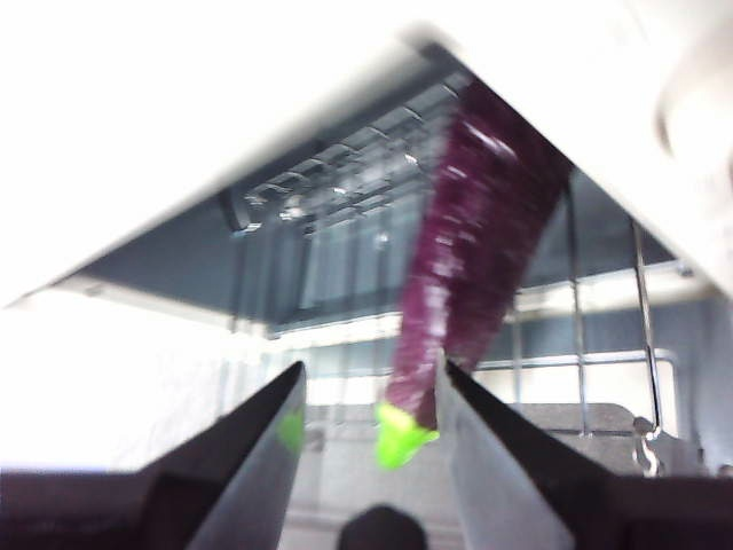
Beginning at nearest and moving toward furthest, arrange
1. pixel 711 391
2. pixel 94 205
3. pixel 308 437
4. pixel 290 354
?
pixel 94 205, pixel 711 391, pixel 290 354, pixel 308 437

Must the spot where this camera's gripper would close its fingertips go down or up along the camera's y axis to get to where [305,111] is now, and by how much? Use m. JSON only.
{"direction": "up", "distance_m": 0.063}

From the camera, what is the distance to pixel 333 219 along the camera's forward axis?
0.373 metres

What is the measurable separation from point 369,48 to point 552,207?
107 millimetres

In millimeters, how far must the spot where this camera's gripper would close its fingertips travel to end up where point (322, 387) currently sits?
239

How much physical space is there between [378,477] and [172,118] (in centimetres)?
25.2

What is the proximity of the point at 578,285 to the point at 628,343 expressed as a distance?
0.030 meters

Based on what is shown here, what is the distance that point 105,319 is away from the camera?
0.956 feet

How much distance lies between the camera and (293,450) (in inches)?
4.50

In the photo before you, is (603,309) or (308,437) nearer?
(603,309)

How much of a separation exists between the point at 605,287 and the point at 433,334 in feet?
0.264

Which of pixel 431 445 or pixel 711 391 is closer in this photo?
pixel 711 391

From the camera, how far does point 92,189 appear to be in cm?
16.2

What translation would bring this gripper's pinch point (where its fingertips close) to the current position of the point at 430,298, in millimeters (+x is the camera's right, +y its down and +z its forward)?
(17, -21, 47)

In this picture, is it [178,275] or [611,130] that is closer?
[611,130]

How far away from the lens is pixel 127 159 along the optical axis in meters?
0.143

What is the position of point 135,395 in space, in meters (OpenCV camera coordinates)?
(-0.278, 0.142, 0.601)

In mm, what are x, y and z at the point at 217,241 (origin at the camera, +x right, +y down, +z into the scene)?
(-106, -21, 344)

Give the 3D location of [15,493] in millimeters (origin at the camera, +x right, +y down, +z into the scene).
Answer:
(-38, 23, 54)

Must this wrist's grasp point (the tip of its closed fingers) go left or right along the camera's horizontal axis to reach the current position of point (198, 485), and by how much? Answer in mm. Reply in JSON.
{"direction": "left", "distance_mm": 24}

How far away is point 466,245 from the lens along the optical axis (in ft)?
0.541

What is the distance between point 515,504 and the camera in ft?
0.272

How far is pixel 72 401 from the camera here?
601 millimetres

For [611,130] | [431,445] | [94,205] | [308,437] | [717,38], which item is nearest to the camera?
[717,38]

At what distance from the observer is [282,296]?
36.8cm

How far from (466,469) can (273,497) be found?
3.9 cm

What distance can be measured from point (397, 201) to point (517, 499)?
0.264 meters
